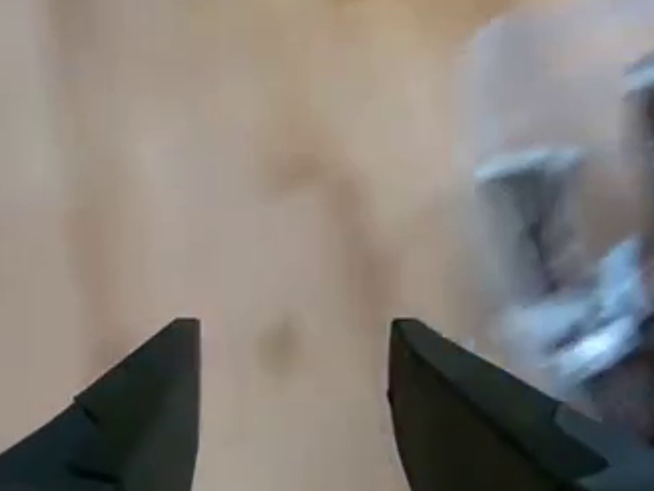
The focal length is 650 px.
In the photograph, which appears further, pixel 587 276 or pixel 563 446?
pixel 587 276

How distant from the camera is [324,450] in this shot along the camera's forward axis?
233mm

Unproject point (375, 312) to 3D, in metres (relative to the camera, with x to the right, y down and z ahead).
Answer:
(0.018, 0.026, 0.255)

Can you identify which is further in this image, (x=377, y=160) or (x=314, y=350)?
(x=377, y=160)

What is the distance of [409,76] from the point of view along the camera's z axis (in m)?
0.302

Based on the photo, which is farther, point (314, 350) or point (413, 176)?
point (413, 176)

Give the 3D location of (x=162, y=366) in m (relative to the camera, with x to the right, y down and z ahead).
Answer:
(-0.022, 0.016, 0.083)

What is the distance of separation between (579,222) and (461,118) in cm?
6.6

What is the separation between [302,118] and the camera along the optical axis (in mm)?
293

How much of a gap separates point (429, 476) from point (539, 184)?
0.180 m

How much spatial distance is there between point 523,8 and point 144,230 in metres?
0.205

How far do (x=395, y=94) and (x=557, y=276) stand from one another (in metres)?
0.111

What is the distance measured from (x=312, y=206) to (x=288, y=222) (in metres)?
0.012

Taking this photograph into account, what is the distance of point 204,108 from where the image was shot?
296 millimetres

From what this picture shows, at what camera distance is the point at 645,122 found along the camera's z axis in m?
0.251

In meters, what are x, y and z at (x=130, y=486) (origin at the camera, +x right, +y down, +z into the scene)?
(-0.018, 0.022, 0.058)

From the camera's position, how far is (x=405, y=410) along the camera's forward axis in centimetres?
9.9

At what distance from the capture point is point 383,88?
0.300 meters

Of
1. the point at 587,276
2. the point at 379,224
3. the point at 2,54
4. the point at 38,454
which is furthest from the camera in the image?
the point at 2,54

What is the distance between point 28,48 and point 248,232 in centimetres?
15.8

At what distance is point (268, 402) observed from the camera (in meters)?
0.240

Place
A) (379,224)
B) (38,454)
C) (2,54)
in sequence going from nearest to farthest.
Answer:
1. (38,454)
2. (379,224)
3. (2,54)

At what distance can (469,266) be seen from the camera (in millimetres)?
262
